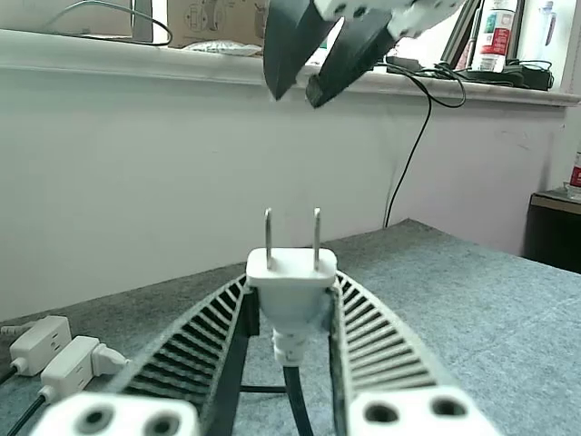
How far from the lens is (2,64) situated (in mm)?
350

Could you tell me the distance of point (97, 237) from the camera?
1.459 feet

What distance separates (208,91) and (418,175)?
1.502 feet

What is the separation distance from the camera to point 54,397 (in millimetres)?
293

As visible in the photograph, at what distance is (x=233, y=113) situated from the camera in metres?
0.511

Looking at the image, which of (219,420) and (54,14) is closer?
(219,420)

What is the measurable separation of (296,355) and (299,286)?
3.2 centimetres

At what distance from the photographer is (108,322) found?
0.408m

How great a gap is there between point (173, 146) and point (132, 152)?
47 millimetres

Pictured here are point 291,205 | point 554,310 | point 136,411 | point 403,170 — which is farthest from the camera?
point 403,170

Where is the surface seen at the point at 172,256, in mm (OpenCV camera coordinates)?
(-145, 47, 504)

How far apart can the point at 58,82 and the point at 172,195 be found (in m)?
0.162

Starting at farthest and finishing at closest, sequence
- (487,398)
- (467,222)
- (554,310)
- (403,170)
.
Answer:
(467,222)
(403,170)
(554,310)
(487,398)

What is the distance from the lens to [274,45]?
17.1 cm

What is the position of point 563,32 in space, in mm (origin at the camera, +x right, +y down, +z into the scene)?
(807, -549, 1204)

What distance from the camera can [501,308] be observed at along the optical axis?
0.445m

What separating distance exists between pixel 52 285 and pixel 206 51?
0.303m

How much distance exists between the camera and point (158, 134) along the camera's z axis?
0.460 m

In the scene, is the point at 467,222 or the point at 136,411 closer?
the point at 136,411

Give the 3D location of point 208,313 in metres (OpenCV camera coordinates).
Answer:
(-0.022, 0.025, 0.108)

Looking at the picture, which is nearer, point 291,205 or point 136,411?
point 136,411

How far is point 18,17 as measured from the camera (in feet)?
1.251

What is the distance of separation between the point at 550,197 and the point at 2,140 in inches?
46.97
